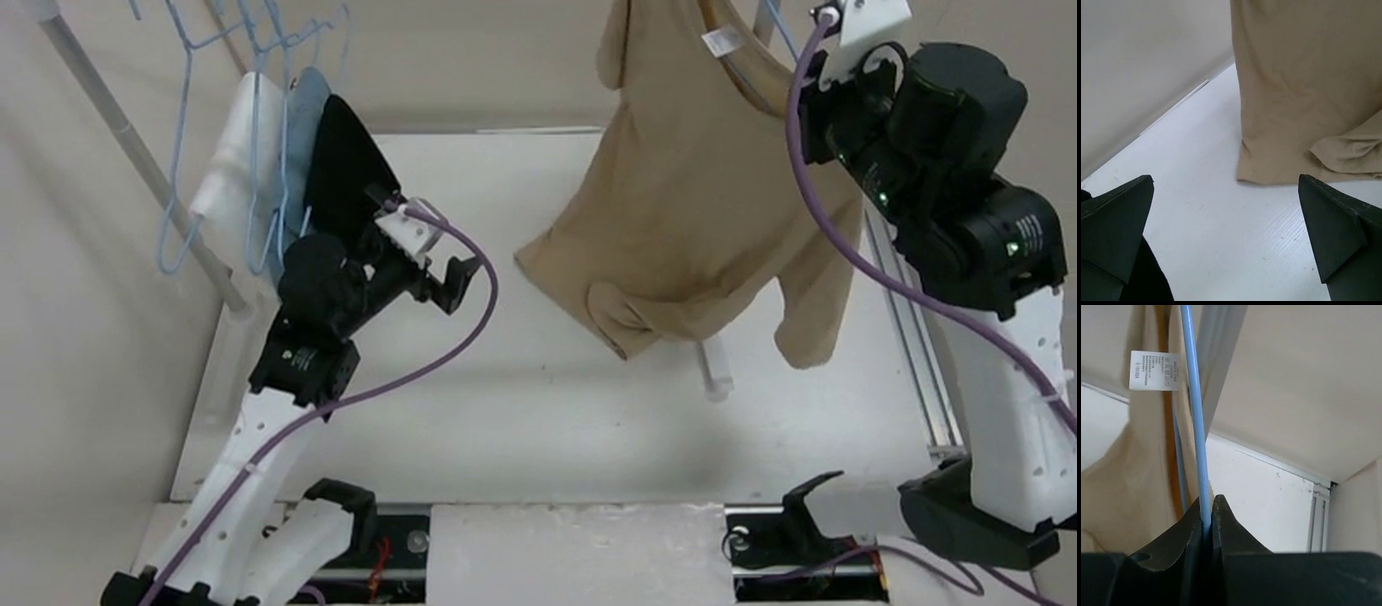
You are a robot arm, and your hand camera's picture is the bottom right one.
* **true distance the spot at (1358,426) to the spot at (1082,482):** 62.5 centimetres
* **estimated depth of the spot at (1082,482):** 61.1 centimetres
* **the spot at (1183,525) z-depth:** 9.9 centimetres
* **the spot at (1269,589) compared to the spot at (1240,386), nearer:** the spot at (1269,589)
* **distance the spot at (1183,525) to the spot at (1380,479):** 70.6 centimetres
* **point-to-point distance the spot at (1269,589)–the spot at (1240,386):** 65.0 centimetres
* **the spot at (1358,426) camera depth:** 66.5 centimetres
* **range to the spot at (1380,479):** 69.8 centimetres
